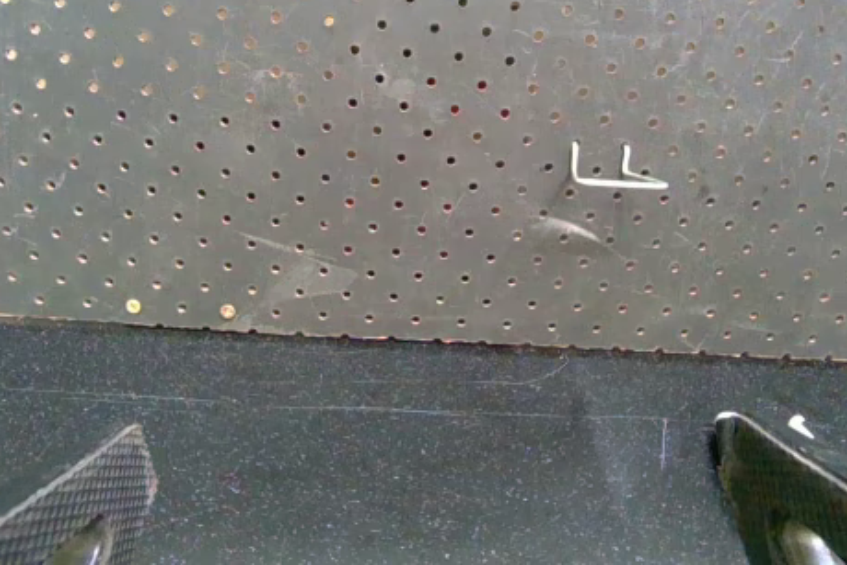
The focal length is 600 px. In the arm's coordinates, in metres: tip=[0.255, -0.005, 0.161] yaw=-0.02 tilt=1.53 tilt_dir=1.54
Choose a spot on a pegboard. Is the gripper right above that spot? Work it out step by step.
Pegboard: at (218, 116)
Going straight down, the gripper lands: below the picture
Offset right in the picture ≈ -0.115 m
Offset up in the picture ≈ 0.221 m
Picture right, in the arm's axes = (cos(yaw), sin(yaw)) = (cos(-0.02), sin(-0.02)) = (1.000, -0.020)
Picture up, in the arm's axes = (-sin(yaw), cos(yaw)) = (0.020, 1.000)
Move = offset right × picture right + offset up × picture up = -0.115 × (1.000, -0.020) + 0.221 × (0.020, 1.000) = (-0.111, 0.223) m
New position = tip + move = (0.255, -0.005) + (-0.111, 0.223) = (0.144, 0.218) m
Length of the move = √((-0.111)² + 0.223²) = 0.249 m
Lined up (within 0.02 m)? 0.249 ≥ 0.02, so no
